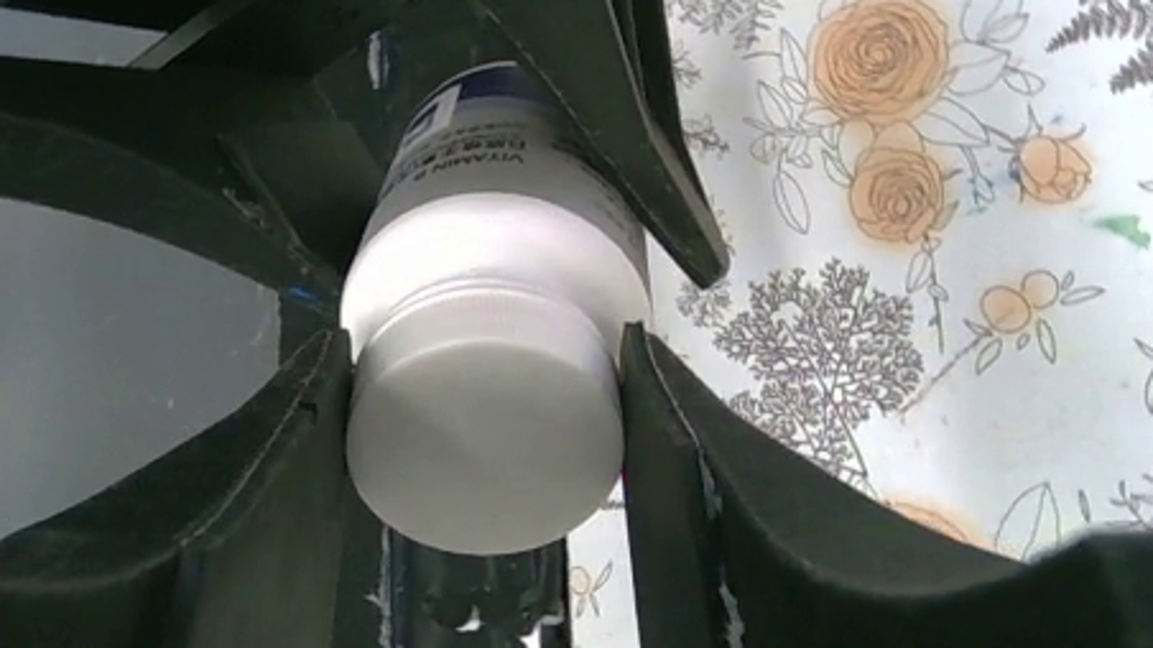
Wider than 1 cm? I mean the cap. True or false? true
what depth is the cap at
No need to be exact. 14 cm
